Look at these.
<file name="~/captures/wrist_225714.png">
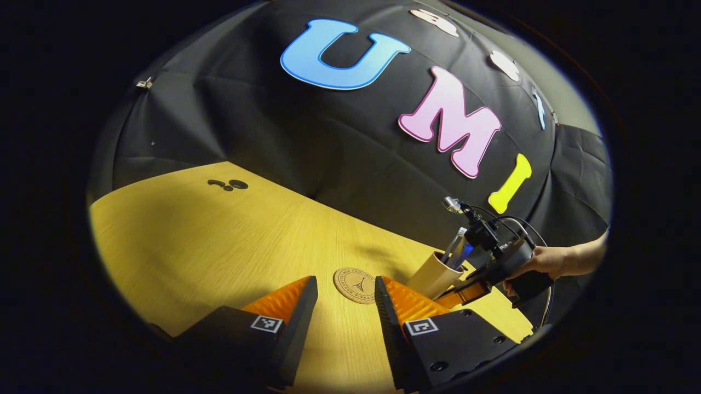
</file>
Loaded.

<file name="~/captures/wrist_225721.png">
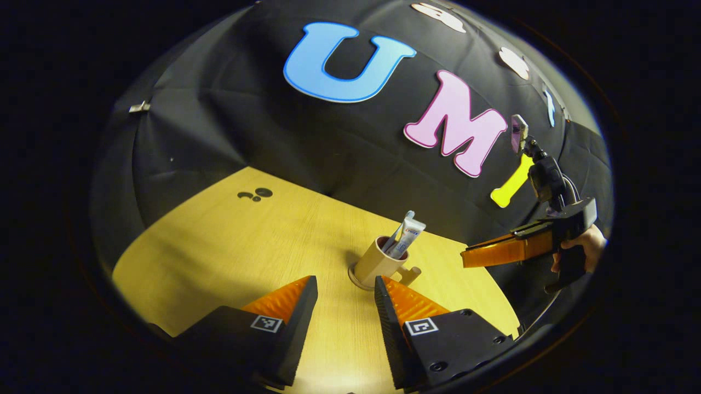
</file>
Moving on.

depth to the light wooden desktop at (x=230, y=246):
26.9 centimeters
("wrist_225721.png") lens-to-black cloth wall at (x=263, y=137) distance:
45.9 centimeters
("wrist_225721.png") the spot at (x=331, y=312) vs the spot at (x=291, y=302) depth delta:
14.7 centimeters
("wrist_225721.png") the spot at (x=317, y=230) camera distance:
43.9 centimeters
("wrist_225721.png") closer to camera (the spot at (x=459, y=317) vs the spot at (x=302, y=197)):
the spot at (x=459, y=317)
